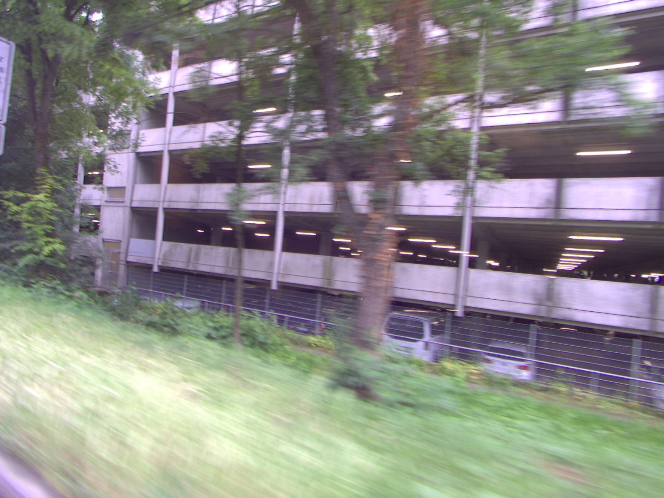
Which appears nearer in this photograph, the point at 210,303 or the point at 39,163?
the point at 39,163

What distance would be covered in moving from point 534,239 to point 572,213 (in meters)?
4.93

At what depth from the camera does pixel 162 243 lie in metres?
20.6

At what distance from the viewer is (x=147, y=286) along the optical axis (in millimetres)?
23128

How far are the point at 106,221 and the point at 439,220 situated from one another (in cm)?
1839

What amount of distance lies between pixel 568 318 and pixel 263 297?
11.2 meters

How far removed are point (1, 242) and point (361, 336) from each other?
933 centimetres

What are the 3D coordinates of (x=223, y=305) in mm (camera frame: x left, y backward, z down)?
(5039, -18651, 2501)

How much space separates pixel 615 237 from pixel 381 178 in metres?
13.0

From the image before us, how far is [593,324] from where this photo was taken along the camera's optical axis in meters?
12.0

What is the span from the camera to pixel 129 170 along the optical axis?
21.8 meters

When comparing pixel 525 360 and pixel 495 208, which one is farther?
pixel 495 208

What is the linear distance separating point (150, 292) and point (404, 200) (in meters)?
14.1

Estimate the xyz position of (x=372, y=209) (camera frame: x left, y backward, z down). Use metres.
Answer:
(-0.54, -5.60, -0.52)

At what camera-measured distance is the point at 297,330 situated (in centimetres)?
1667

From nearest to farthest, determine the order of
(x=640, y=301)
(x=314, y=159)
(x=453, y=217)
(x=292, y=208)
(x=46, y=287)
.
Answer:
(x=314, y=159)
(x=46, y=287)
(x=640, y=301)
(x=453, y=217)
(x=292, y=208)

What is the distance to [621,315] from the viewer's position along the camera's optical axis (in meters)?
11.7

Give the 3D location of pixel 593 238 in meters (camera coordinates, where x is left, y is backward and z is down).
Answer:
(-8.97, -14.55, -0.32)

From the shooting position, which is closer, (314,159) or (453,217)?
(314,159)

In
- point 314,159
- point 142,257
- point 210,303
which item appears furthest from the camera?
point 142,257

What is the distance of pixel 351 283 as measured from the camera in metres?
15.5

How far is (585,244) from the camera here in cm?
1746

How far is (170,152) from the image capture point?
2086 cm
